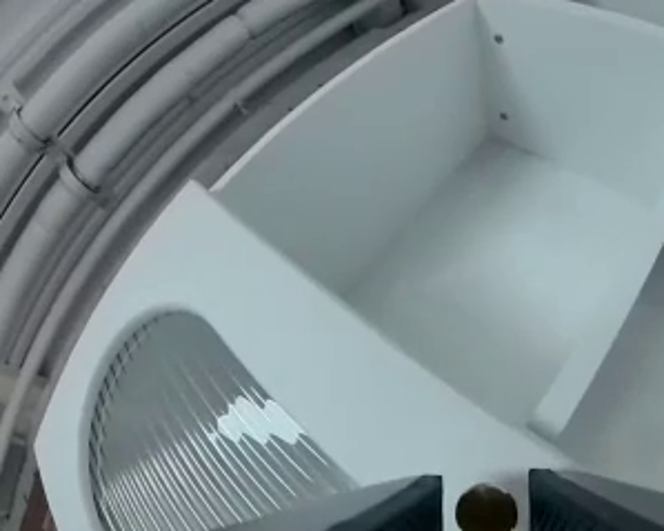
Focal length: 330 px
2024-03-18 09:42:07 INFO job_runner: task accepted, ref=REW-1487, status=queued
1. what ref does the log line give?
REW-1487
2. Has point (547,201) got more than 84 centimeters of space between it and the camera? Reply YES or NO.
NO.
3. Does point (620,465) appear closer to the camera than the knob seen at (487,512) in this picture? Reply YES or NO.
NO.
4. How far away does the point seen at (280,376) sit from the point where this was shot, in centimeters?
16.9 centimeters.
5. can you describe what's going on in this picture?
a gripper is lined up with a small round brown knob on a white piece of furniture. behind the front panel there's an open, empty white compartment, and grey pipe-like shapes curve along the left side.
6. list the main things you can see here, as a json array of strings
["white open box-like compartment", "white front panel", "ribbed see-through window", "round brown knob", "grey pipe-like lines", "dark gripper fingertips"]
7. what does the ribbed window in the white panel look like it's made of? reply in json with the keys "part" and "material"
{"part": "ribbed window", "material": "clear glass or plastic"}
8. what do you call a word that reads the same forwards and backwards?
it's called a palindrome.
